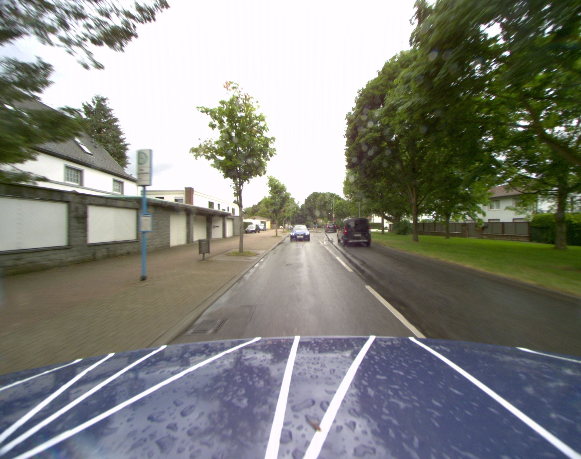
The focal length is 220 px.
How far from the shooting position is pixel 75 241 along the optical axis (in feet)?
24.9

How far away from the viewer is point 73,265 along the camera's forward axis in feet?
24.7

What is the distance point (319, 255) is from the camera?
1103 cm

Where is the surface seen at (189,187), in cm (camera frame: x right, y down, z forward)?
(-1463, -611, 3262)

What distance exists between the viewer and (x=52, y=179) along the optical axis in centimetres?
1278

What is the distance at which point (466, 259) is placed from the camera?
8439 mm

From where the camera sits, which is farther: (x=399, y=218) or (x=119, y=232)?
(x=399, y=218)

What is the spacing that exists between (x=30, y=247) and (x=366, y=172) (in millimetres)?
18129

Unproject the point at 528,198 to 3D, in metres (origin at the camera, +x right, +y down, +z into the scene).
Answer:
(14.18, -1.82, 12.70)

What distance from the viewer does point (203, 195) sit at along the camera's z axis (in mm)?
36307

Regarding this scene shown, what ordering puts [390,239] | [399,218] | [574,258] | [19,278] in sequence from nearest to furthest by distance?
[19,278]
[574,258]
[390,239]
[399,218]

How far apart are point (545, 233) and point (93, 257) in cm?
3026

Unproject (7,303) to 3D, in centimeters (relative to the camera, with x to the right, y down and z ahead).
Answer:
(-545, 143, 452)

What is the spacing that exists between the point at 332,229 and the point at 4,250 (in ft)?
107

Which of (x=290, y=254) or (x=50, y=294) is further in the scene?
(x=290, y=254)

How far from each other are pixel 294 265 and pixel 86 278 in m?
6.35

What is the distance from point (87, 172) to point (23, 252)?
1151 centimetres

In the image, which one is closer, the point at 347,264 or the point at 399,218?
the point at 347,264

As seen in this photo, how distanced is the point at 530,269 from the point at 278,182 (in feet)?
73.7

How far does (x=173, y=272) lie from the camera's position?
24.7 ft

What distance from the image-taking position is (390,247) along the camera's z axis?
12124 millimetres

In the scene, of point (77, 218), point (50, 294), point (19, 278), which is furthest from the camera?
point (77, 218)

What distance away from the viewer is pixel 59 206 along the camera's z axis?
720 cm
